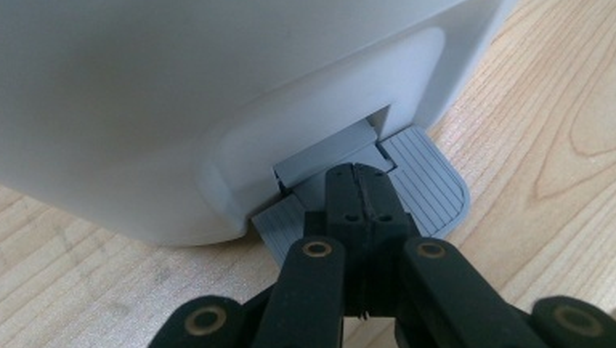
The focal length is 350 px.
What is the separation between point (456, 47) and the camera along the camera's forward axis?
91 mm

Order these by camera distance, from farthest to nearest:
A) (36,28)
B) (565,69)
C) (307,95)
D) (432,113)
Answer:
(565,69), (432,113), (307,95), (36,28)

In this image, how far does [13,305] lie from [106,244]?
0.108ft

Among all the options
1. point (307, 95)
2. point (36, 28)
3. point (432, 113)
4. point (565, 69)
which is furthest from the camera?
point (565, 69)

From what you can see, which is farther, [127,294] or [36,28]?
[127,294]

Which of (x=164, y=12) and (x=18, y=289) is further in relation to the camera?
(x=18, y=289)

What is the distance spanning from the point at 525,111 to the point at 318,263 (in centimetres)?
12.3

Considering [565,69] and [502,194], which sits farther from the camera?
[565,69]

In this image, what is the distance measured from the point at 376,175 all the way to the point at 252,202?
3.5 cm

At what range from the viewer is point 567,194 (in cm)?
12.5

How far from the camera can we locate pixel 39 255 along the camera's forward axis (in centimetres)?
12.4

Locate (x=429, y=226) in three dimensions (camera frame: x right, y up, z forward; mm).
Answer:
(33, -14, 93)

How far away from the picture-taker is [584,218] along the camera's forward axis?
0.398 feet

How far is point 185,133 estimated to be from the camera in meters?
0.059

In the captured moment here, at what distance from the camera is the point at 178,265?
120 millimetres

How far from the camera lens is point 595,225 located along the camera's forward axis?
120 mm

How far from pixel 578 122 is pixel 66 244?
0.202 m

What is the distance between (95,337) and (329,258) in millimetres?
91

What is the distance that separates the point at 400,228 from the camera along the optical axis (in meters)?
0.077

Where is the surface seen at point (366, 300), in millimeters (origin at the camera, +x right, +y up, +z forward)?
(13, -29, 79)

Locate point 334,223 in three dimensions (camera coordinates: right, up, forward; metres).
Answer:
(0.006, -0.011, 0.078)

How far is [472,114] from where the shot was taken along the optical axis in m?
0.141

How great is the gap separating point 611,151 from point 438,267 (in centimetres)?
12.0
